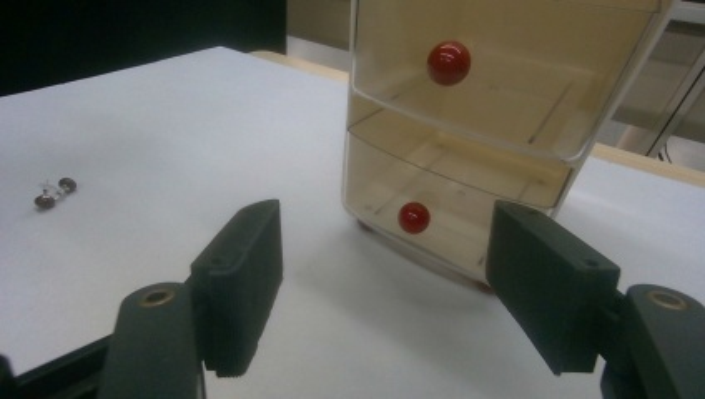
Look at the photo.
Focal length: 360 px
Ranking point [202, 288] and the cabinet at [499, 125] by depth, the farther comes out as the cabinet at [499, 125].
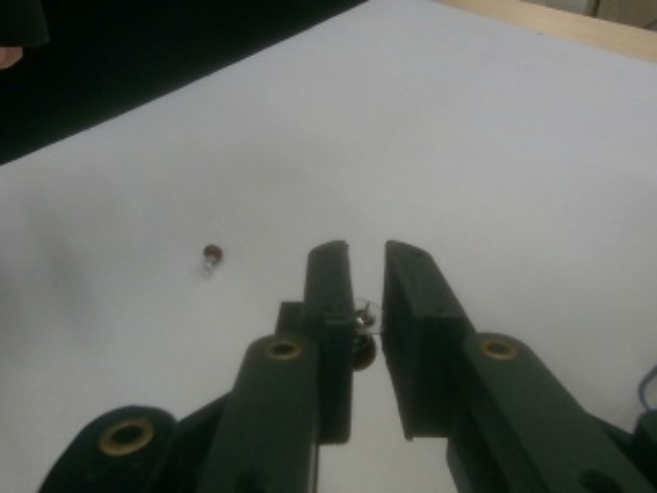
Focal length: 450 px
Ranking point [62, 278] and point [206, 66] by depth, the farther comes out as point [206, 66].
